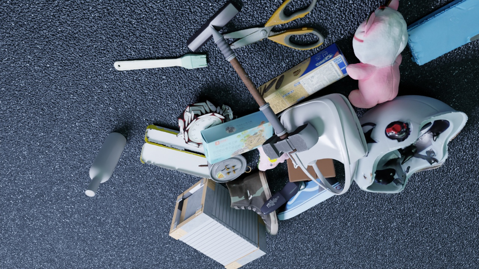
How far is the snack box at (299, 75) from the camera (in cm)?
77.0
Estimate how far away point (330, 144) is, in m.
0.733
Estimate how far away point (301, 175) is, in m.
0.910
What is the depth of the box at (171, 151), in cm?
92.8
